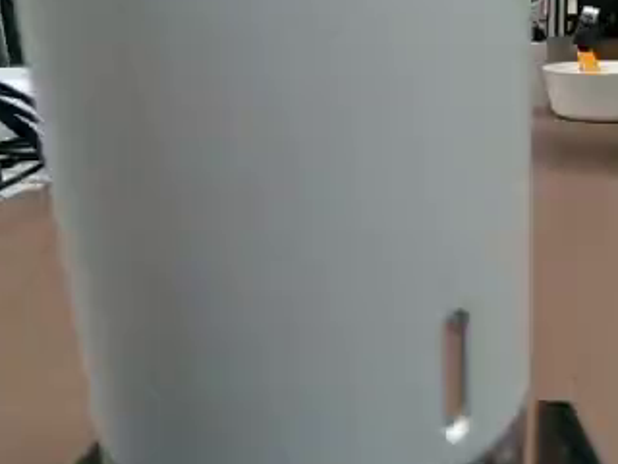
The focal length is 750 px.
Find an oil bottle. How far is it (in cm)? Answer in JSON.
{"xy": [255, 91], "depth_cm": 7.6}
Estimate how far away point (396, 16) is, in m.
0.081
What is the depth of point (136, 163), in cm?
8.2
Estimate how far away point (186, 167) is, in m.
0.080
